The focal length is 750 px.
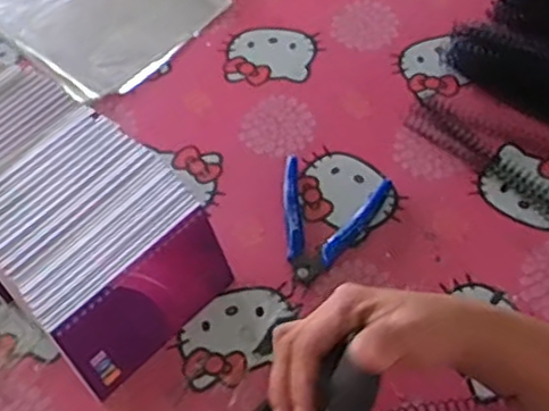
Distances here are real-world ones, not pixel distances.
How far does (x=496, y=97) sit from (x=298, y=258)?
0.760 ft

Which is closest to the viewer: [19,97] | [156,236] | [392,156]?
[156,236]

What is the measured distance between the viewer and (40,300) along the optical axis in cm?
46.9

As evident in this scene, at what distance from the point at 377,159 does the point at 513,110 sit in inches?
4.85

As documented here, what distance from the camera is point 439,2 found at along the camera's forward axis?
0.720m

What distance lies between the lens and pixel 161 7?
0.713 metres

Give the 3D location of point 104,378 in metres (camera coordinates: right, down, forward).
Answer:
(-0.116, 0.118, 0.504)

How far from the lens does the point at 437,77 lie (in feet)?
2.193

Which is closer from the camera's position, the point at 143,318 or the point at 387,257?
the point at 143,318

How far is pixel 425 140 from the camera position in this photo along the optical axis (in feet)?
2.056

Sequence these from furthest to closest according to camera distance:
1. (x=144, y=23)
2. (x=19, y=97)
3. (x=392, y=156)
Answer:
1. (x=144, y=23)
2. (x=392, y=156)
3. (x=19, y=97)

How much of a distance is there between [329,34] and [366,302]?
35.3 cm

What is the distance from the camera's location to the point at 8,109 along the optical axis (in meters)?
0.555

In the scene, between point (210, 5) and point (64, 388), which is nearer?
point (64, 388)

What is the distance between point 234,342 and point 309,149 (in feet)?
0.593

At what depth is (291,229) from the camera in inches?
22.78

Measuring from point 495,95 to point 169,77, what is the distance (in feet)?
0.936

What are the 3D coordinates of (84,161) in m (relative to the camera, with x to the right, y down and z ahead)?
(-0.136, -0.031, 0.532)

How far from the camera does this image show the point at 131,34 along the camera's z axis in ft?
2.289

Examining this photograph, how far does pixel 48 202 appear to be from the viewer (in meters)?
0.513

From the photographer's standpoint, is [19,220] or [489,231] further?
[489,231]

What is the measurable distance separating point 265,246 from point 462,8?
0.317m

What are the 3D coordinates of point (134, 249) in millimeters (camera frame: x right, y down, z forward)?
(-92, 29, 491)
